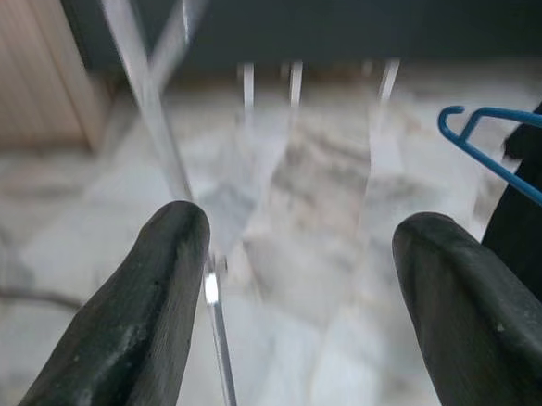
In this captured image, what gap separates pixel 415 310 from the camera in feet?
0.286

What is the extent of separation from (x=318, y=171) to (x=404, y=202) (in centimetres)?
28.6

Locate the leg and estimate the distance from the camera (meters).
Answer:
[152, 109], 0.264 meters

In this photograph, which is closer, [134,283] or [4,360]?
[134,283]

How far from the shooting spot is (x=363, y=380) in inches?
30.26

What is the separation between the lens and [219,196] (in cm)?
112.2

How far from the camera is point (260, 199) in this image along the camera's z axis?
111.6cm

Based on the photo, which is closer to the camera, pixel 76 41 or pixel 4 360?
pixel 4 360

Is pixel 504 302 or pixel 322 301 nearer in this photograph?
pixel 504 302

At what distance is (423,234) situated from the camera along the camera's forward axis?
0.288 ft

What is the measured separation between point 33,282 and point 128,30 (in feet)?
2.857

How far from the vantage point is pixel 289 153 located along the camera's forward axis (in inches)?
50.02

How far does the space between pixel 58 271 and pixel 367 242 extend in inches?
31.41

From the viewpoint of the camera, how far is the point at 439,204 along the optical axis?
1.122m

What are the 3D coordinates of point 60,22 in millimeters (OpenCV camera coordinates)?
(-573, -491, 1008)

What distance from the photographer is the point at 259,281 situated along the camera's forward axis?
3.025 feet

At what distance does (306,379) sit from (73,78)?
1009 mm

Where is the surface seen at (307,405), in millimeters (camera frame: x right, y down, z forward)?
(73, 408, 730)
